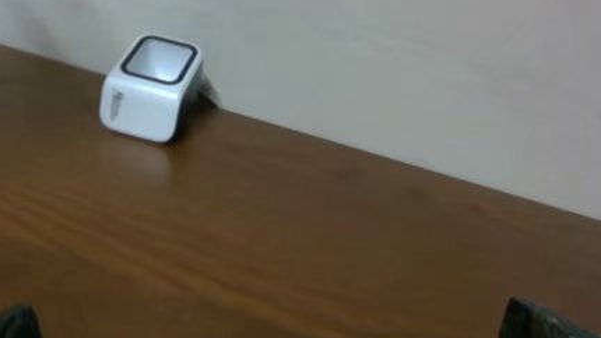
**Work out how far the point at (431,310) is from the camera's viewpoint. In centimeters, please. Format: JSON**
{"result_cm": 37.8}

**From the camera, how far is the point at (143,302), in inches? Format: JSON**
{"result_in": 12.0}

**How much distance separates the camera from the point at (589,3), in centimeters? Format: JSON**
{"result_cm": 51.5}

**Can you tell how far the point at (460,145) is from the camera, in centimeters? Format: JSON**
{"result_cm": 60.4}

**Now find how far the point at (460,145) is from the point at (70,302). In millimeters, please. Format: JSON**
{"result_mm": 493}

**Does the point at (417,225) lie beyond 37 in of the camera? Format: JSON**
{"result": false}

